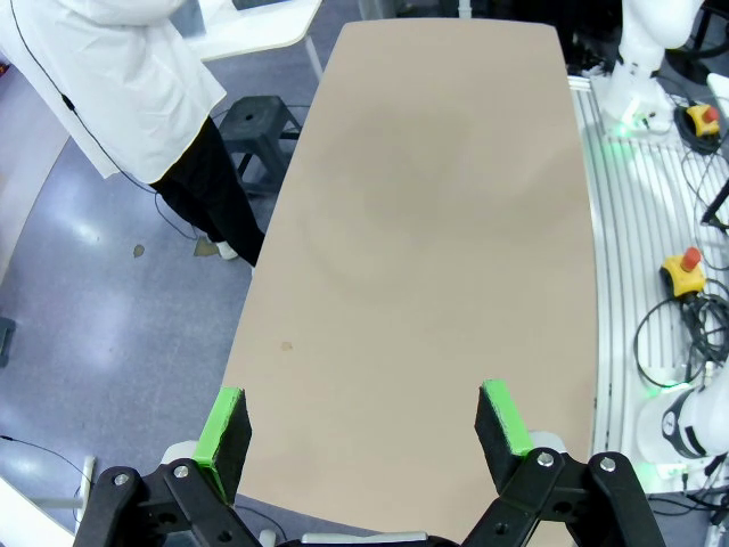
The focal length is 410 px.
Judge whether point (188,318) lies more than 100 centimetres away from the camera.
yes
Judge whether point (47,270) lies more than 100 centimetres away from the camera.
yes
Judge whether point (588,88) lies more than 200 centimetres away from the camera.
no
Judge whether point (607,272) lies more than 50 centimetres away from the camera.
yes
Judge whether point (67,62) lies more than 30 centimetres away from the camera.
yes
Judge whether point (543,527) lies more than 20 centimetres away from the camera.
yes
